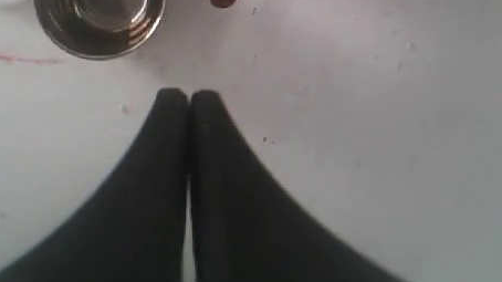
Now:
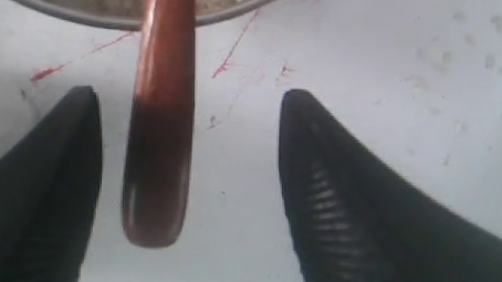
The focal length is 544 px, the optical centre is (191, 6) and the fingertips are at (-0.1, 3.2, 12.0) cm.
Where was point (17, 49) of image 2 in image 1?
out of view
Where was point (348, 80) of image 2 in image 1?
[339, 1]
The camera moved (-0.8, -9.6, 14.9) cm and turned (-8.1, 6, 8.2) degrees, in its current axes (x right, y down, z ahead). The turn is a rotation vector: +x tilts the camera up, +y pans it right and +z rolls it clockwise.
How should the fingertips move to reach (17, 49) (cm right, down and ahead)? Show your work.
In image 1: out of view, so can't triangulate
Depth by eye ≈ 19.2 cm
Right of the camera = (x - centre x) × depth / focal length = (17 - 191) × 19.2 / 544 = -6.1 cm
Down from the camera = (y - centre y) × depth / focal length = (49 - 6) × 19.2 / 544 = 1.5 cm
From the fingertips = (right, down, depth) - fingertips = (-6.1, 1.5, 19.2) - (-0.1, 3.2, 12.0) = (-6.0, -1.7, 7.2) cm
Between the fingers? no
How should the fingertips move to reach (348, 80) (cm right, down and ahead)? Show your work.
In image 1: (339, 1)
Lens distortion: small
With the camera's turn undone = (339, 1) rotated by (8.1, -6, -8.2) degrees = (273, -92)
Parallax in y = -92 - 80 = -172 px
Pixels from centre = -92 - 6 = -98 px
Depth = (focal length × move down - pixels from centre × move ahead) / parallax = (544 × (-9.6) - (-98) × 14.9) / (-172) = (-5222.4 - (-1460.2)) / (-172) = -3762.2 / (-172) = 21.9 cm
Right of the camera = (x - centre x) × depth / focal length = (348 - 191) × 21.9 / 544 = 6.3 cm
Down from the camera = (y - centre y) × depth / focal length = (80 - 6) × 21.9 / 544 = 3.0 cm
From the fingertips = (right, down, depth) - fingertips = (6.3, 3.0, 21.9) - (-0.1, 3.2, 12.0) = (6.4, -0.2, 9.9) cm
Between the fingers? no
